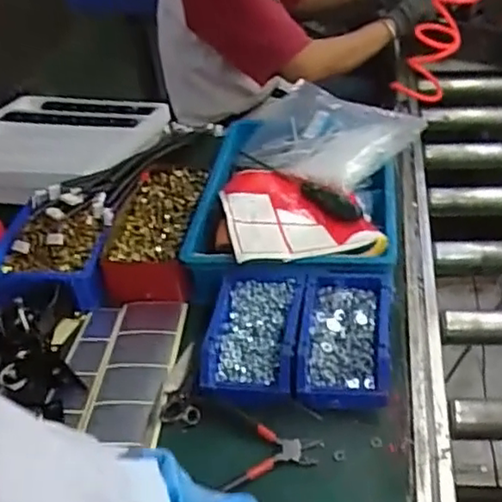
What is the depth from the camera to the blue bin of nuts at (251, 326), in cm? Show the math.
Edges: (251, 269), (251, 400)
Real size across the view ~ 15.6 cm
Size in the image = 400 - 269 = 131 px
Focal length ~ 640 px
Depth = focal length * real size / size in the image = 640 * 15.6 / 131 = 76.2 cm
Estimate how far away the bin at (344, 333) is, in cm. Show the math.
Edges: (343, 274), (343, 410)
Real size across the view ~ 16.3 cm
Size in the image = 410 - 274 = 136 px
Depth = focal length * real size / size in the image = 640 * 16.3 / 136 = 76.7 cm
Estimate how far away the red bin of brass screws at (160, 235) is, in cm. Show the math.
Edges: (162, 167), (140, 301)
Real size across the view ~ 19.9 cm
Size in the image = sqrt((162 - 140)**2 + (301 - 167)**2) = 136 px
Depth = focal length * real size / size in the image = 640 * 19.9 / 136 = 93.6 cm
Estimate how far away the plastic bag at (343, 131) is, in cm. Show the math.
Edges: (249, 114), (399, 154)
Real size across the view ~ 25.3 cm
Size in the image = sqrt((399 - 249)**2 + (154 - 114)**2) = 155 px
Depth = focal length * real size / size in the image = 640 * 25.3 / 155 = 104.5 cm
